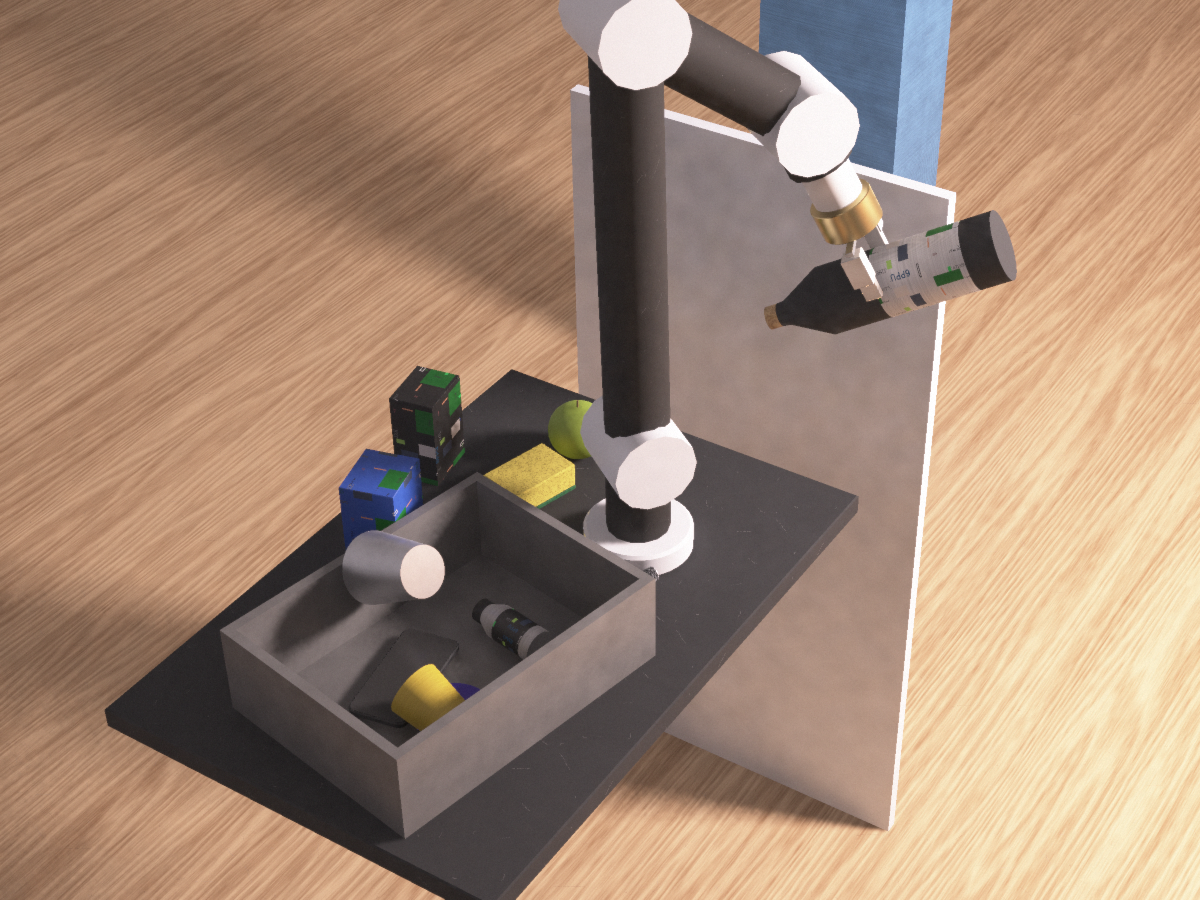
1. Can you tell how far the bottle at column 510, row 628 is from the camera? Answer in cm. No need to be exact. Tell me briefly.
About 245 cm.
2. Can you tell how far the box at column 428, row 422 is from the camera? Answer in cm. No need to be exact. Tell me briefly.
About 269 cm.
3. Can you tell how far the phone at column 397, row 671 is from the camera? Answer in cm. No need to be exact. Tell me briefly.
About 244 cm.
